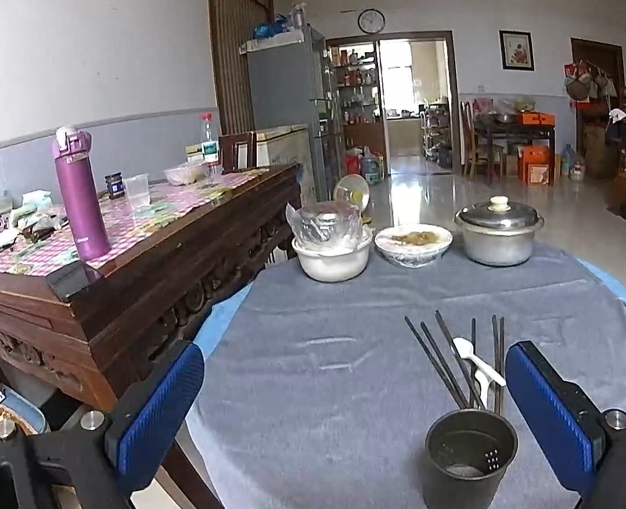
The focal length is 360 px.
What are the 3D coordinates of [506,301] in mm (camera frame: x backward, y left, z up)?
(-602, -364, -92)

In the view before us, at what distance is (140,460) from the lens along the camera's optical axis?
7.0cm

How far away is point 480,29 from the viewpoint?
372.1cm

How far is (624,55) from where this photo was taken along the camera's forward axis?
3.119m

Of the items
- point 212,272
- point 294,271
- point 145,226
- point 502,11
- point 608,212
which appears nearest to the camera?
point 145,226

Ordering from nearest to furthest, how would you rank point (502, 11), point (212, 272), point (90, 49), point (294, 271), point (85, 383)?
point (85, 383) < point (212, 272) < point (294, 271) < point (90, 49) < point (502, 11)

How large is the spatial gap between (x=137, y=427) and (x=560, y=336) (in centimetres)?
60.8

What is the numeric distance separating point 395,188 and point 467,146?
4.229ft

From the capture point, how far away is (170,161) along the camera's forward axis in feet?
6.833

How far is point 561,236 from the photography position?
2.234m

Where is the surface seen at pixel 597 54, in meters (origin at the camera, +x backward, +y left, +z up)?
(-3.293, -4.040, 2.911)

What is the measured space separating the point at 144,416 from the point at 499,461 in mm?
331

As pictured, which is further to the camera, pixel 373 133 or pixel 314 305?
pixel 373 133

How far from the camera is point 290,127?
2.383 meters

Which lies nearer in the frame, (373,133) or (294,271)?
(294,271)

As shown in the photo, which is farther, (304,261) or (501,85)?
(501,85)

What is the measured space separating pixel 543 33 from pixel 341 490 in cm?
551.1

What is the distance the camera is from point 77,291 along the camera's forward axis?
1.273 feet

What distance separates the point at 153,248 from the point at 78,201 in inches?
6.01

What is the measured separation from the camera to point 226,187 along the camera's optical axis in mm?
940

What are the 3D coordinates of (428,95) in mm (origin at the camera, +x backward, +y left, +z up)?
(-4536, -1607, 2281)

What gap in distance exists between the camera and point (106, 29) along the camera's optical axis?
1366mm

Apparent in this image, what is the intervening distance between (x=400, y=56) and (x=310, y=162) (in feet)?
8.927
